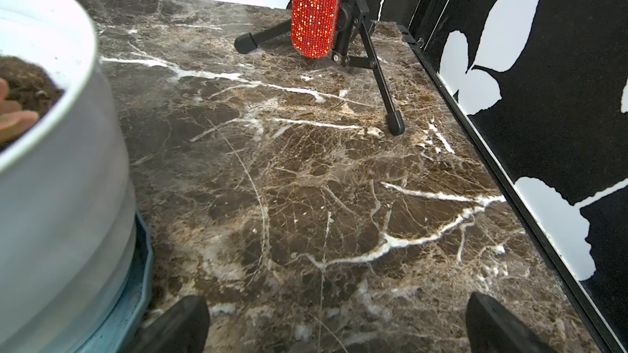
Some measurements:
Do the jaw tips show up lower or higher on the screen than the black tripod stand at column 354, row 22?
lower

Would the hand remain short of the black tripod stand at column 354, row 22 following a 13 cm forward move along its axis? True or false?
true

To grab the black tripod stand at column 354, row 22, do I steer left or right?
right

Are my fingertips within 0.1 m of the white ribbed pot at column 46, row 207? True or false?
true

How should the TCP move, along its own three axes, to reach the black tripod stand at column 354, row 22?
right by 1.8 cm, up by 7.6 cm and forward by 22.1 cm

